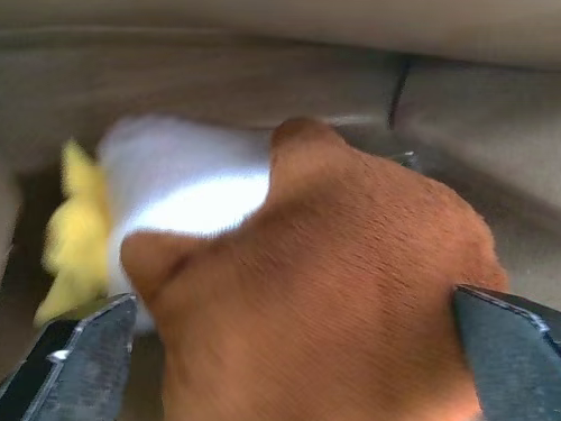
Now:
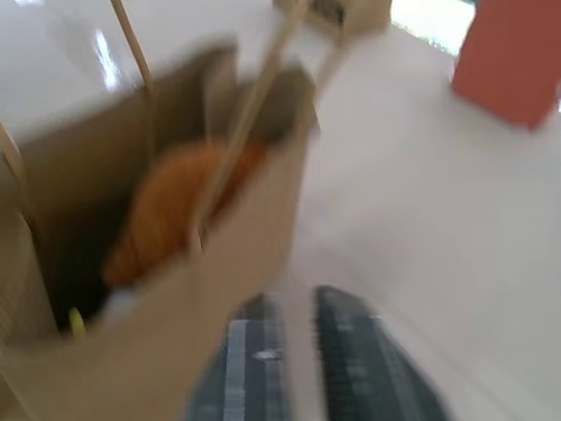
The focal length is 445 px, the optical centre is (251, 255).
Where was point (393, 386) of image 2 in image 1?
on the gripper
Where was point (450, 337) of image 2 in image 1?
out of view
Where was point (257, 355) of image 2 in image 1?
on the gripper
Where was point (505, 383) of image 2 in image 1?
out of view
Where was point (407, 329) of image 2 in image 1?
out of view
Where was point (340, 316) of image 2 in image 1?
on the gripper
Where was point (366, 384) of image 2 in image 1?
on the gripper
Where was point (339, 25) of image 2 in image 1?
out of view
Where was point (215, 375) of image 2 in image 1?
on the gripper
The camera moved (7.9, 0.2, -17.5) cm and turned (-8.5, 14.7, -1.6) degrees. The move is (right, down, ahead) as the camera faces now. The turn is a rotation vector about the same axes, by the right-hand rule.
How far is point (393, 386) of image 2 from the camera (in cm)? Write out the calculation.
Same point in image 1: it moves with the camera, so can't triangulate
Estimated depth ≈ 6.6 cm
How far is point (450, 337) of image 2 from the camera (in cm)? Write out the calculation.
Same point in image 1: out of view, so can't triangulate
Estimated depth ≈ 30.2 cm
